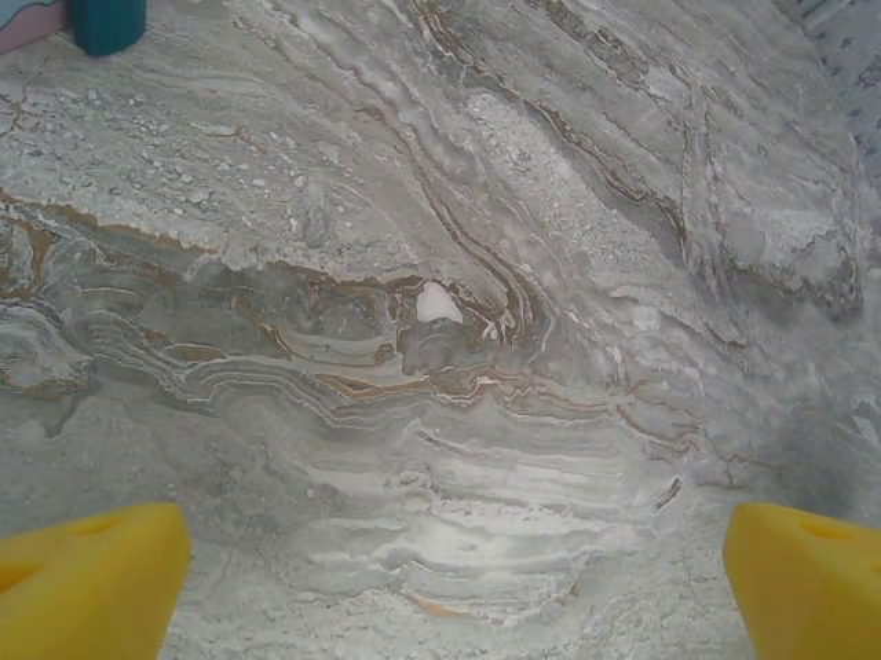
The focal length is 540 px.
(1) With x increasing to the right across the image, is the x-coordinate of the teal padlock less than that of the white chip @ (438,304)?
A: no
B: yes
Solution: B: yes
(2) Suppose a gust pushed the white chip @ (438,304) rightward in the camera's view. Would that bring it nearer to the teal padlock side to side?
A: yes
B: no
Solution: B: no
